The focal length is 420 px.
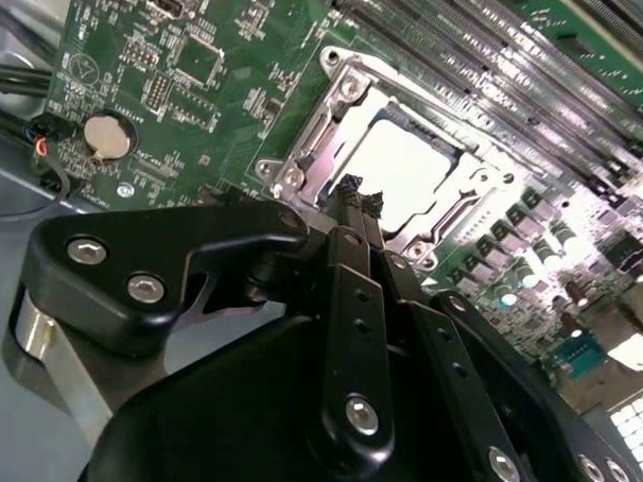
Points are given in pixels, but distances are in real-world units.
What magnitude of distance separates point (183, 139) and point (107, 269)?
0.13m

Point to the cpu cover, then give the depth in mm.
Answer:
(461,189), 188 mm

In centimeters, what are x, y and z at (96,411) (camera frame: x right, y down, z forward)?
(-3.5, 2.6, 6.4)

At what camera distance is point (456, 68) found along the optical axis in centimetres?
16.3

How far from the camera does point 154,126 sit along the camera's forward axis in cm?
18.3

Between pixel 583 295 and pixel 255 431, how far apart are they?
0.671ft

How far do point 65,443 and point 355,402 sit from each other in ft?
1.02

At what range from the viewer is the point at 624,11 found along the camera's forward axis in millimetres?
144

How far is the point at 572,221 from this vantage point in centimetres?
19.9

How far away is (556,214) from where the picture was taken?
0.647 ft

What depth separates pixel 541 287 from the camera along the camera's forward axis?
0.720 feet

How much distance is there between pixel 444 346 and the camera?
3.46 inches

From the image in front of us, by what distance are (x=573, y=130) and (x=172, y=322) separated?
0.18 m

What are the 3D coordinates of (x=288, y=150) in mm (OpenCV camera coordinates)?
(-15, -40, 186)

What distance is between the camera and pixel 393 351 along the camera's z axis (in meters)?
0.09

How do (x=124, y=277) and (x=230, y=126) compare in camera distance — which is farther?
(x=230, y=126)

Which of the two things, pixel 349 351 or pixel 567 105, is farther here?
pixel 567 105

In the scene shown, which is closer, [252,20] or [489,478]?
[489,478]
